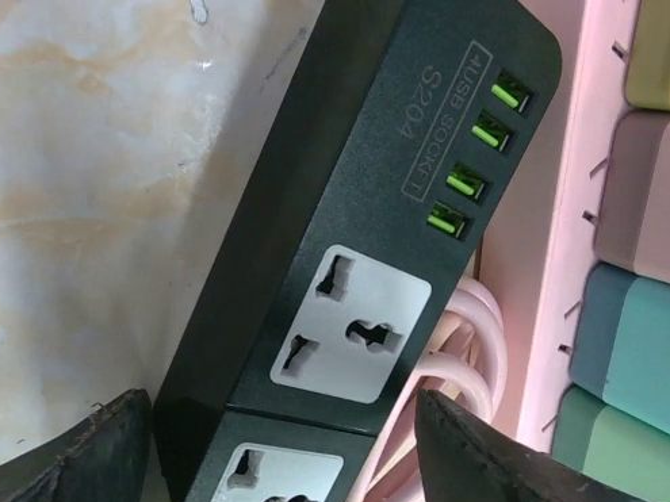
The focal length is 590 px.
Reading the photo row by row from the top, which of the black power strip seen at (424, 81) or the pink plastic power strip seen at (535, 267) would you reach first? The black power strip
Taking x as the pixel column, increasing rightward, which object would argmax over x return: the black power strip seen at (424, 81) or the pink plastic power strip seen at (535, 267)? The pink plastic power strip
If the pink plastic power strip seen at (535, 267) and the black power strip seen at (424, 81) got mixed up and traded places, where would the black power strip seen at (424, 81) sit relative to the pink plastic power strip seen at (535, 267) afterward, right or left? Right
